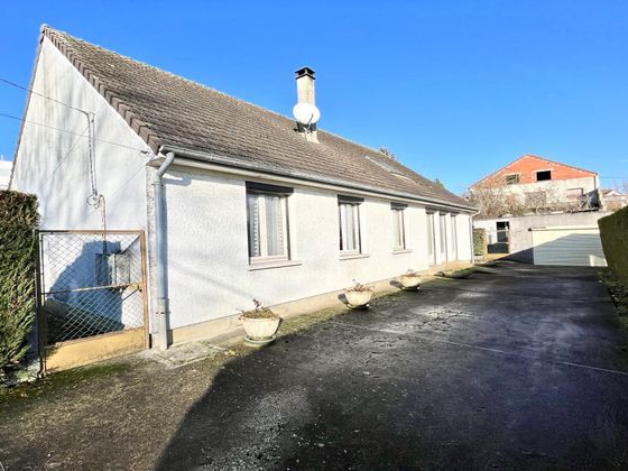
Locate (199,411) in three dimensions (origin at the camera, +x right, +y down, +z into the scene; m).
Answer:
(-1.15, 1.74, 3.50)

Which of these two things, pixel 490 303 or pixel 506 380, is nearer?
pixel 506 380

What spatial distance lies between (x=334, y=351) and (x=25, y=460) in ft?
12.3

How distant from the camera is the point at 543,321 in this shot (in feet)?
23.8

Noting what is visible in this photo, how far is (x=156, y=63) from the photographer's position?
387 inches

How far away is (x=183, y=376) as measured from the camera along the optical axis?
4.39 m

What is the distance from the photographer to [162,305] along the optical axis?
5.26 meters

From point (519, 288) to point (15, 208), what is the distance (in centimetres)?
1259

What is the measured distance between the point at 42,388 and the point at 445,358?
5086 mm

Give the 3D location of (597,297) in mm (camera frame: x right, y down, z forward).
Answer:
(7177, 1589, 9808)

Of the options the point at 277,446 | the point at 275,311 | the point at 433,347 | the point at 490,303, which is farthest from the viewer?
the point at 490,303

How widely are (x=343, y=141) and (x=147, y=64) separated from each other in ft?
32.0

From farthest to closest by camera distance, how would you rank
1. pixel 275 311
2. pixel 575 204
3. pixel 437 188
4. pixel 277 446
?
pixel 575 204 → pixel 437 188 → pixel 275 311 → pixel 277 446

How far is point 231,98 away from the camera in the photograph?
11.9 meters

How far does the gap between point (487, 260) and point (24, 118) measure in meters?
23.6

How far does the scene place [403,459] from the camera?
274cm

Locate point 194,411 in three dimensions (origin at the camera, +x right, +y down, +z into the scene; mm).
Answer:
(-1192, 1735, 3499)

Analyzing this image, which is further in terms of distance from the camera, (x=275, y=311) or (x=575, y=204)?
(x=575, y=204)

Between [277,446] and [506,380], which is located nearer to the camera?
[277,446]

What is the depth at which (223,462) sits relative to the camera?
267cm

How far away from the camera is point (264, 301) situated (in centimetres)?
723

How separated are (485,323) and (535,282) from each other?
7737mm

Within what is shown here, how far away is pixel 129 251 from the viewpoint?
575cm
